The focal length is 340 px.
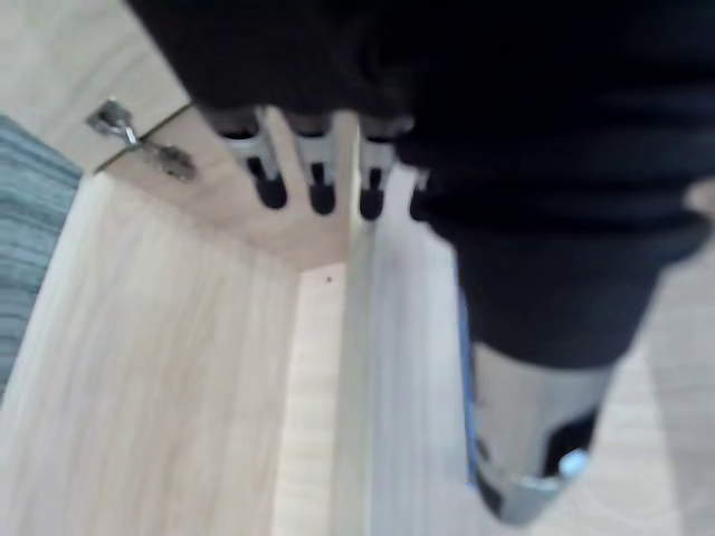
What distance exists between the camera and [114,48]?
259 mm

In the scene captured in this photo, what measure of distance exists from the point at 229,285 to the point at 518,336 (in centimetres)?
53.0

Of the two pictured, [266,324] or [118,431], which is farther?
[266,324]

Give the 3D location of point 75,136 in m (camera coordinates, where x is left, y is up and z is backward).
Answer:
(0.306, 0.148, -0.357)

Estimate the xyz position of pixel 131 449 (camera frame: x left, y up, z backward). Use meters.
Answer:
(0.270, -0.200, -0.390)

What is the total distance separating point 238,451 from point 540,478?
20.89 inches

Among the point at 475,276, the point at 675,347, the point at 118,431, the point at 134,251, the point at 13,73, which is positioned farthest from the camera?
the point at 134,251

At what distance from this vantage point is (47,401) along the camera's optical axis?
1.102 ft

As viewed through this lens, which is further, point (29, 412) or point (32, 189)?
point (32, 189)

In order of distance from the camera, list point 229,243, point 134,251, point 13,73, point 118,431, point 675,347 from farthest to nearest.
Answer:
point 229,243
point 134,251
point 118,431
point 675,347
point 13,73

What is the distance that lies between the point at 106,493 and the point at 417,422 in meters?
0.400

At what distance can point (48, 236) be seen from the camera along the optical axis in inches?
16.31

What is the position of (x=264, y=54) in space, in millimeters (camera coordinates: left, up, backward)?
(18, 41, -62)

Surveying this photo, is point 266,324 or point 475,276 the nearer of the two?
point 475,276

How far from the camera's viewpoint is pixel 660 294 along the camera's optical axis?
1.189 feet

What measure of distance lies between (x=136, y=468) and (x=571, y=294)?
502 millimetres

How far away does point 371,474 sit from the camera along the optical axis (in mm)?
123

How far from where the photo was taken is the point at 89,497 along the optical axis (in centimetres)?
35.0

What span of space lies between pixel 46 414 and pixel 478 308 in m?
0.452

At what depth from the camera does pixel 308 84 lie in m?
0.065

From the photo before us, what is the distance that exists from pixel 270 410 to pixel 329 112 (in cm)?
57.8

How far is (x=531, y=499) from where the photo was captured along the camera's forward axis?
7.9 centimetres

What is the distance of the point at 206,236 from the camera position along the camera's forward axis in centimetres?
50.8
